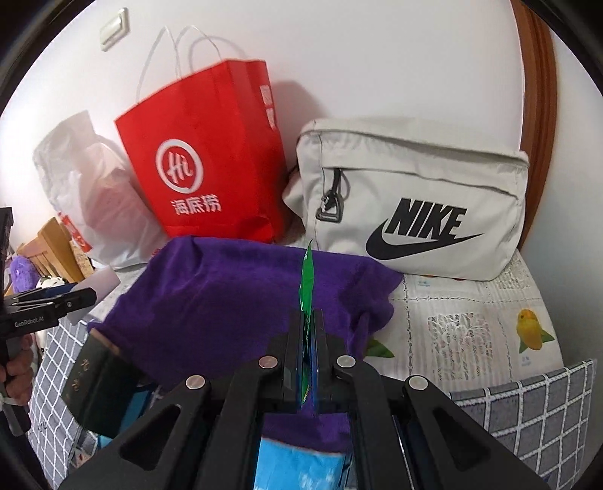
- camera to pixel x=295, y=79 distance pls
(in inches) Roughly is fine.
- roughly 11 in
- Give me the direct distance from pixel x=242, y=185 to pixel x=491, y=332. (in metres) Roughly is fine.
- roughly 0.36 m
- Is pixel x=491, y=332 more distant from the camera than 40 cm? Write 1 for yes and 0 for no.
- 0
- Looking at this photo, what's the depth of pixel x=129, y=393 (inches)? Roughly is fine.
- roughly 7 in
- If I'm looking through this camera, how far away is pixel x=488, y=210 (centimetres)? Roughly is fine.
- roughly 21 cm
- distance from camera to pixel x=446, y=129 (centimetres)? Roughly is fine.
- roughly 23 cm
